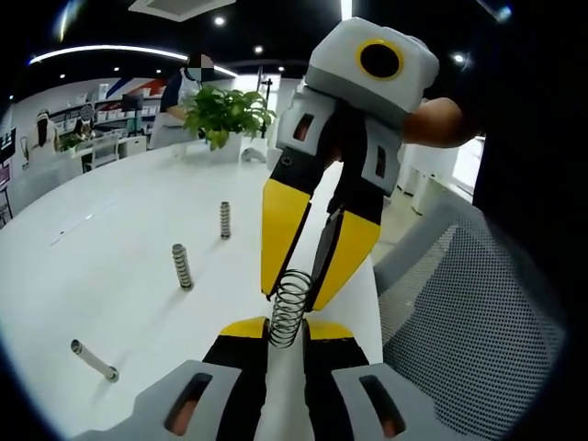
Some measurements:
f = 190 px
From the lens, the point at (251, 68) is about 3756 millimetres away.
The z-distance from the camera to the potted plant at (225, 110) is 598 millimetres.
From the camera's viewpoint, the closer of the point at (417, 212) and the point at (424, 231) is the point at (424, 231).
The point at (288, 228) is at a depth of 80 millimetres.
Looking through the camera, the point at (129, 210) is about 309 millimetres away.
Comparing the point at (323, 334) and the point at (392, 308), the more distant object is the point at (392, 308).
